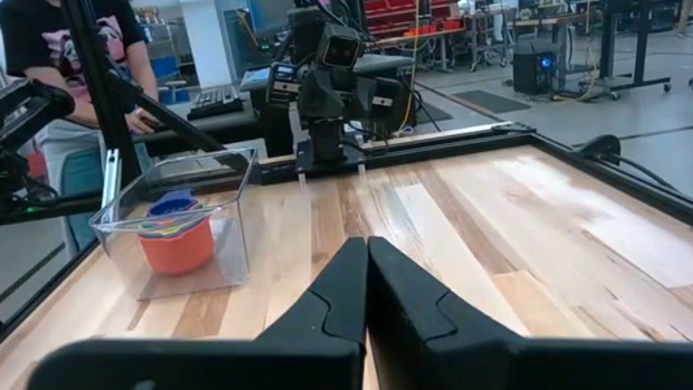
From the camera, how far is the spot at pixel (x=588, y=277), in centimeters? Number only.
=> 38.4
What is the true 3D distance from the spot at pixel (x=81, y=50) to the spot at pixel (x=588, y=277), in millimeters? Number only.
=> 742
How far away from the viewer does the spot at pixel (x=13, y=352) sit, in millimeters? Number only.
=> 374
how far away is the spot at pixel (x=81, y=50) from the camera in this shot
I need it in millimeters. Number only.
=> 631
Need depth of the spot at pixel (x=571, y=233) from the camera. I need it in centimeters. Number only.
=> 45.5
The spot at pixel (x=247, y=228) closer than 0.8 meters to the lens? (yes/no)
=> Yes.
